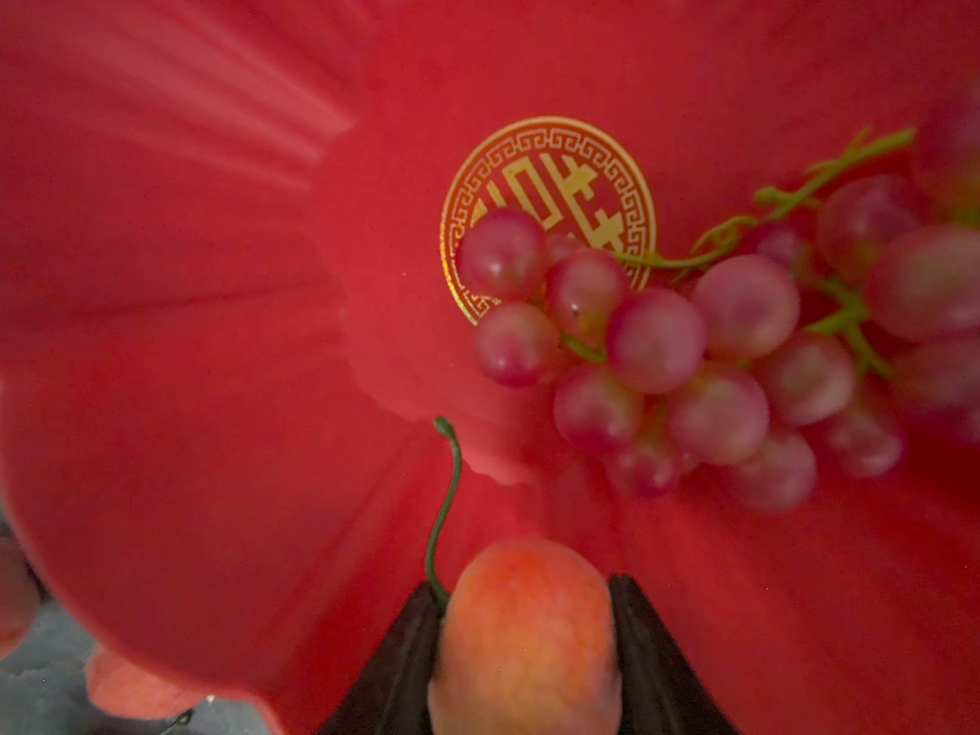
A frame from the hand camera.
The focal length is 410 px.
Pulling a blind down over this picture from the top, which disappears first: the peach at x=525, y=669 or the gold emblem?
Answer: the gold emblem
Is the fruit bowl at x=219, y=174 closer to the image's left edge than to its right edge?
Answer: yes
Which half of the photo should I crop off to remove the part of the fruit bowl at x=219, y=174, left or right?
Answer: left
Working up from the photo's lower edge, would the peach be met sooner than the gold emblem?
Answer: yes
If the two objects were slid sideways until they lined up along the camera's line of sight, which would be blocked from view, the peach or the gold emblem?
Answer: the gold emblem
